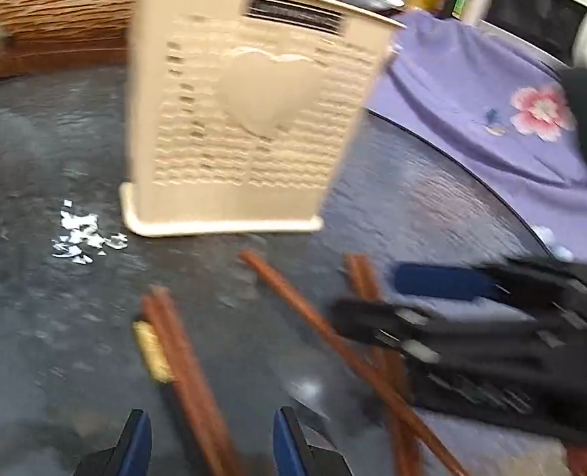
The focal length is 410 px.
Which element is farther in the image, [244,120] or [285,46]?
[244,120]

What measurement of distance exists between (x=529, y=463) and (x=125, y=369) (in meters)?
0.235

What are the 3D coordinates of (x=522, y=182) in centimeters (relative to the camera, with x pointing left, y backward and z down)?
(-46.0, -71.1, -13.0)

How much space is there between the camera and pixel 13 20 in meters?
0.534

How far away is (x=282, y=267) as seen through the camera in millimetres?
247

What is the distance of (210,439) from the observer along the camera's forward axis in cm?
14.2

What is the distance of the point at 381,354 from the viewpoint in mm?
211

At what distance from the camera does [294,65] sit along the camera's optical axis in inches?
7.67

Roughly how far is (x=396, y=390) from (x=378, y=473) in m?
0.047

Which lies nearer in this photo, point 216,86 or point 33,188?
point 216,86

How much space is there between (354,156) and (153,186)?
26.8 centimetres

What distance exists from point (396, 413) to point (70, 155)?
0.989ft

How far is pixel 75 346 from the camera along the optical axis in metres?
0.161

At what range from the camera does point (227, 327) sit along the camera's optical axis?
0.198 m

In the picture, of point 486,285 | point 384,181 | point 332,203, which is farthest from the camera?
point 384,181

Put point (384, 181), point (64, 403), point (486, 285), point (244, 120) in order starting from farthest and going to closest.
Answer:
1. point (384, 181)
2. point (244, 120)
3. point (486, 285)
4. point (64, 403)

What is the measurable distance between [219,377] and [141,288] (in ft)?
0.217

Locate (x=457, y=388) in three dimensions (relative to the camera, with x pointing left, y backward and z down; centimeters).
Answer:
(-5.1, -10.7, 4.1)

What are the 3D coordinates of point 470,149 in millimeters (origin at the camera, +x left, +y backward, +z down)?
(-369, -767, -193)

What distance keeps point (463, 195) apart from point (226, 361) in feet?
1.244

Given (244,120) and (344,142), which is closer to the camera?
(244,120)

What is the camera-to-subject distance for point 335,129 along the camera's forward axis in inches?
9.21

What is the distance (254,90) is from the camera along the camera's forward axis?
197 mm
